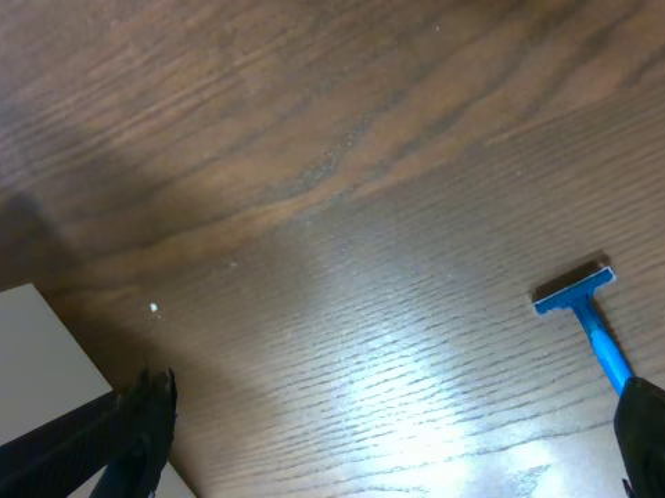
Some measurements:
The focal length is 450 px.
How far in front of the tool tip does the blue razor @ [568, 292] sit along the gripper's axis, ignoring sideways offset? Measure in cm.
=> 12.6
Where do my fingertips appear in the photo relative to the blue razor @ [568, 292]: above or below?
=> below
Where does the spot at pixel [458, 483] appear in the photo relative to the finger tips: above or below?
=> below
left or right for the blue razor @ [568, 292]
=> right
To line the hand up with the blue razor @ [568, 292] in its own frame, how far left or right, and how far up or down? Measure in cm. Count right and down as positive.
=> [8.8, 4.4]
